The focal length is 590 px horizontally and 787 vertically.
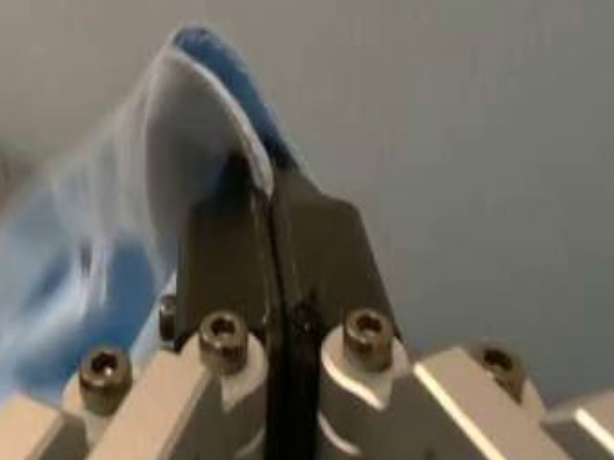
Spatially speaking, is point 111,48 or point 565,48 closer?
point 565,48

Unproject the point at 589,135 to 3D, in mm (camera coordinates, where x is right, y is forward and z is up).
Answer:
(207, 481, 54)

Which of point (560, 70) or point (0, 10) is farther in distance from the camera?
point (0, 10)

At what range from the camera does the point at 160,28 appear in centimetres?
62.1

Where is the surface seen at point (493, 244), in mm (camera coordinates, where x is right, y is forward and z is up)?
(153, 534, -8)

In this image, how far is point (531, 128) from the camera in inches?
19.56

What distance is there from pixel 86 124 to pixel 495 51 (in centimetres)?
47.5

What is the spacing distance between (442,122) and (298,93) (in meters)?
0.134

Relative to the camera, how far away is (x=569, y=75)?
475 mm

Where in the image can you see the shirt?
(42, 299)

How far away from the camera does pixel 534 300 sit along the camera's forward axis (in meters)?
0.531

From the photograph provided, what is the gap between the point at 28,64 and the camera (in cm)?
73.1

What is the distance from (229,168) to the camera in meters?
0.144

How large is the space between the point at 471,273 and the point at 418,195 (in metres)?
0.067

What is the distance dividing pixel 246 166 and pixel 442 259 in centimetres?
43.7

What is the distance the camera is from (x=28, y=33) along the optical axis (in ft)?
2.356

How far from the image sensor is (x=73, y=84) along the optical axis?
2.306 feet
